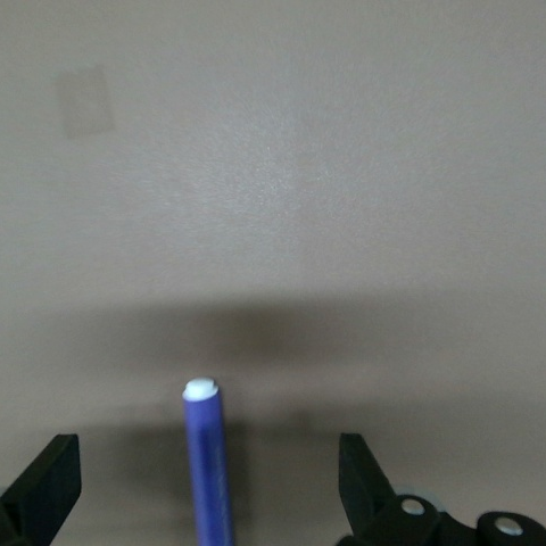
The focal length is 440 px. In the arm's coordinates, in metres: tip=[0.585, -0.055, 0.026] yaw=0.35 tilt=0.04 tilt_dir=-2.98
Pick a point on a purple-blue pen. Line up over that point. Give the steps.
Purple-blue pen: at (203, 400)
Going straight down, the gripper lands at: (216, 416)
Error right in the image ≈ -0.006 m
Error up in the image ≈ 0.007 m
Image right, in the arm's axes = (cos(yaw), sin(yaw)) = (cos(0.35), sin(0.35)) = (0.939, 0.343)
Image up, in the arm's axes = (-sin(yaw), cos(yaw)) = (-0.343, 0.939)
Move = error right * image right + error up * image up = -0.006 * (0.939, 0.343) + 0.007 * (-0.343, 0.939) = (-0.008, 0.005) m
New position = tip + move = (0.585, -0.055) + (-0.008, 0.005) = (0.577, -0.050) m
Distance to move = sqrt((-0.008)^2 + 0.005^2) = 0.009 m
Lined up before moving (within 0.02 m)? 0.009 < 0.02, so yes
